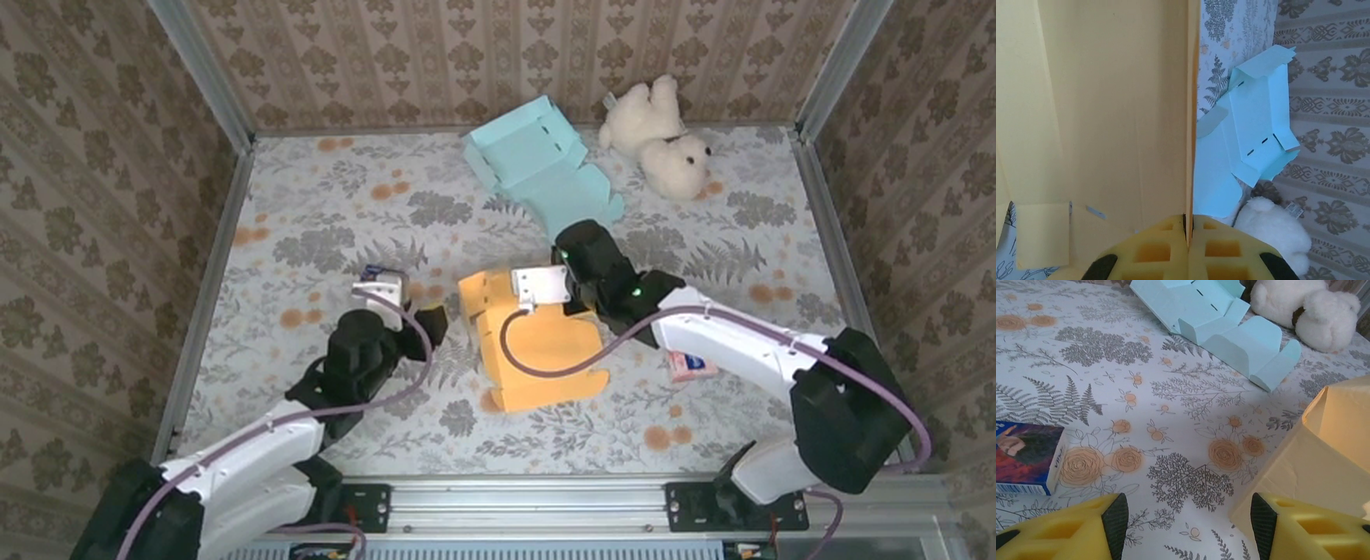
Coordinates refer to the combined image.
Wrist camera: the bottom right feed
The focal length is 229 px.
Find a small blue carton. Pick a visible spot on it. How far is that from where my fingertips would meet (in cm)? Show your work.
Where the fingertips would meet: pixel (1189, 503), depth: about 9.4 cm
Small blue carton: pixel (1025, 458), depth: about 16.7 cm
Ahead = object depth - fingertip depth = 16.7 - 9.4 = 7.3 cm
Right of the fingertips: about -12.0 cm
Down from the fingertips: about -0.6 cm
Total distance = sqrt(ahead^2 + right^2 + down^2) = sqrt(7.3^2 + (-12.0)^2 + (-0.6)^2) = 14.1 cm
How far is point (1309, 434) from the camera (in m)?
0.11
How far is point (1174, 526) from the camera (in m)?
0.19
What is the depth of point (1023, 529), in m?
0.06
